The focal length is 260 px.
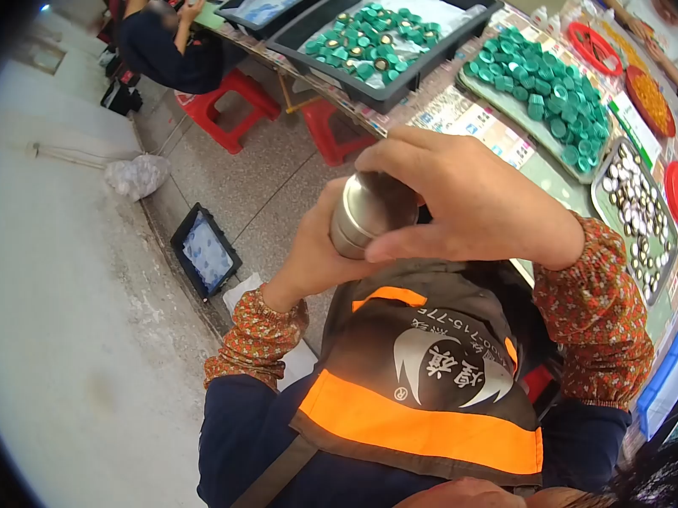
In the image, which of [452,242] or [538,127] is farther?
[538,127]

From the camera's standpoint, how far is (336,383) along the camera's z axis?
0.242 m

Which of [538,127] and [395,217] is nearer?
[395,217]

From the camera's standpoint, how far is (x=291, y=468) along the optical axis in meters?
0.162

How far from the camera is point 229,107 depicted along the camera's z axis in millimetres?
1438

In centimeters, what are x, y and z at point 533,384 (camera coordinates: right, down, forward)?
(67.8, 47.1, 64.8)

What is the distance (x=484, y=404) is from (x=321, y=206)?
0.262 m

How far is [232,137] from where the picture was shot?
122.4cm

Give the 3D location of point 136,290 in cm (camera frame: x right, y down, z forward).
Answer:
(-97.2, 16.9, 96.0)

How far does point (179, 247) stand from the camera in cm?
140.8

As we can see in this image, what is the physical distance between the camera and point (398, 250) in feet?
0.586

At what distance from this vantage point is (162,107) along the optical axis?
1.666 metres

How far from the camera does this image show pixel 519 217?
12.4cm

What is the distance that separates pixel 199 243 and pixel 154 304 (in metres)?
0.482

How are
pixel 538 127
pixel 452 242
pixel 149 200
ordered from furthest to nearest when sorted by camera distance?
pixel 149 200 → pixel 538 127 → pixel 452 242

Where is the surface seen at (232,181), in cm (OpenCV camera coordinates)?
(-61.2, -40.9, 137.1)

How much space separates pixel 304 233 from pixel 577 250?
9.49 inches

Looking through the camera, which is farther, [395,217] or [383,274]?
[383,274]

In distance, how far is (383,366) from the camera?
0.254m

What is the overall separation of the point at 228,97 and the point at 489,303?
6.129 feet

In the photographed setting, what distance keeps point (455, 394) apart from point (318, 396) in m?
0.146

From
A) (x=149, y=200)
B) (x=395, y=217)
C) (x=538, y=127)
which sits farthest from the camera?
(x=149, y=200)

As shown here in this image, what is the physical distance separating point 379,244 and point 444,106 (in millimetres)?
376
